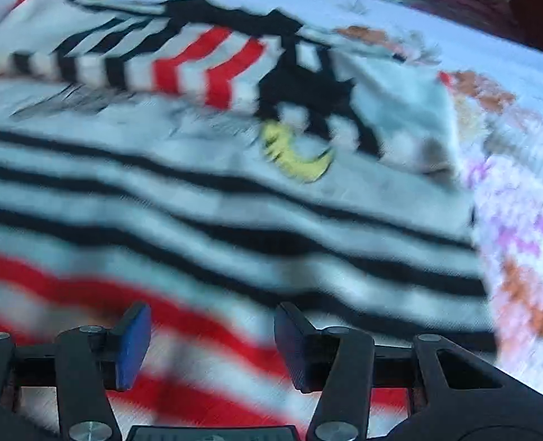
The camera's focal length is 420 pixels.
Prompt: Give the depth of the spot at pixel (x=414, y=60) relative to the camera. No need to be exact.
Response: 0.47 m.

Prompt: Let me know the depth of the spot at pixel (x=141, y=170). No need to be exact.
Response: 0.24 m.

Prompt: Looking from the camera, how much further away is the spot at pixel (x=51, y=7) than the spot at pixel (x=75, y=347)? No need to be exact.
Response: 0.29 m.

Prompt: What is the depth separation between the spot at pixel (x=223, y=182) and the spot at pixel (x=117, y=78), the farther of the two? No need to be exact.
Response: 0.04 m.

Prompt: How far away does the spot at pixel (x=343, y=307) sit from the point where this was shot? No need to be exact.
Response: 0.20 m.

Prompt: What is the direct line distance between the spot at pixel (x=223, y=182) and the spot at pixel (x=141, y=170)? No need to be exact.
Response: 0.05 m.

